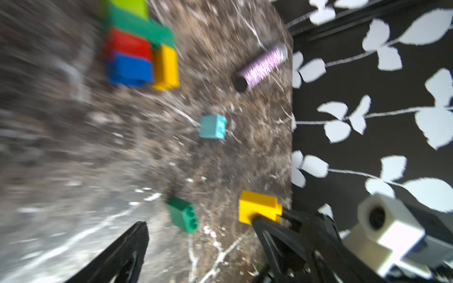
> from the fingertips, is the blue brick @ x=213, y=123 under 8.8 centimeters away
no
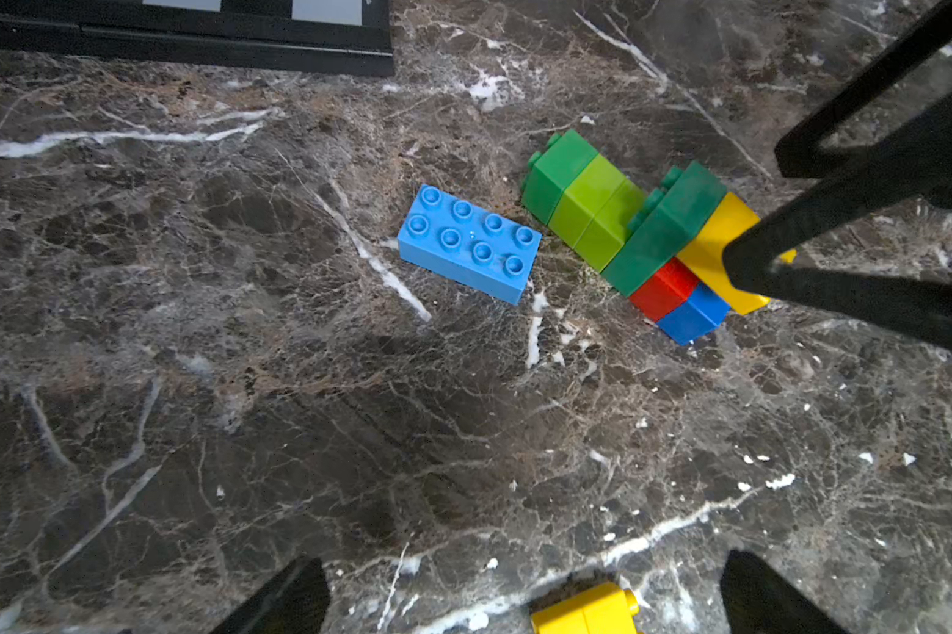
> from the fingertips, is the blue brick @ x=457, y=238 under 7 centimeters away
no
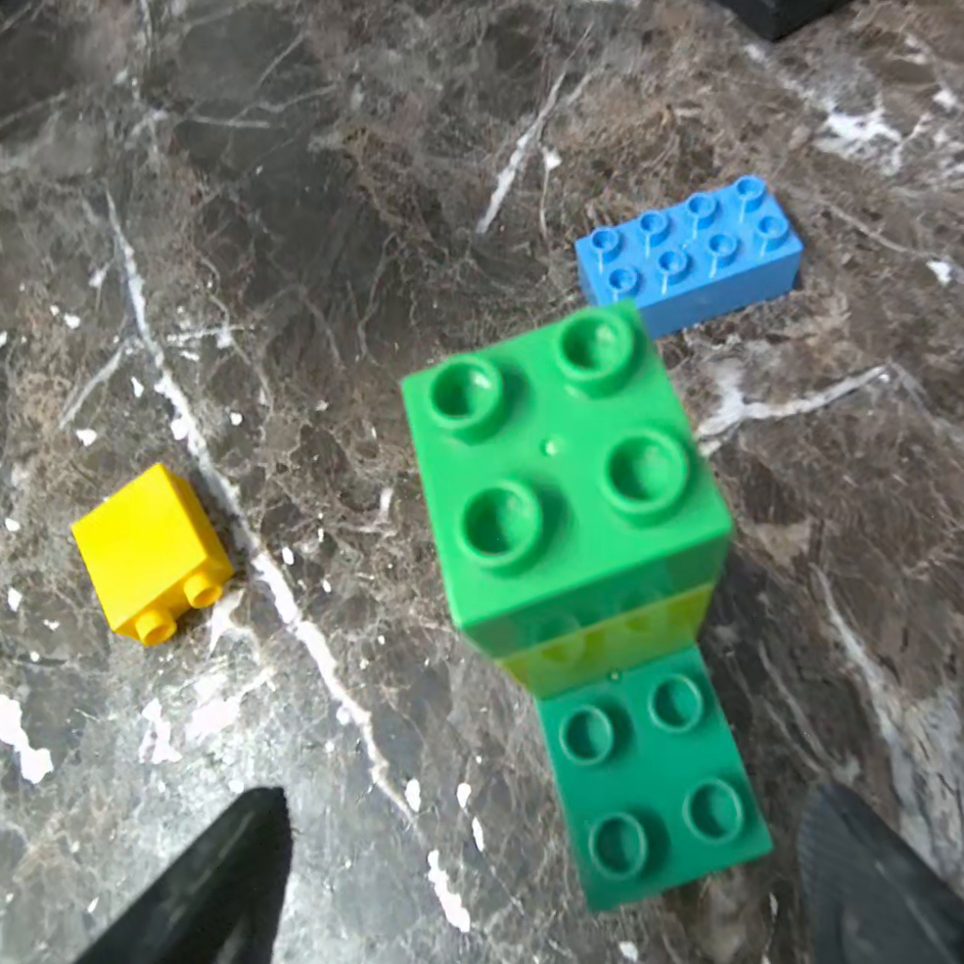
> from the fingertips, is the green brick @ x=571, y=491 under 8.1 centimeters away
yes
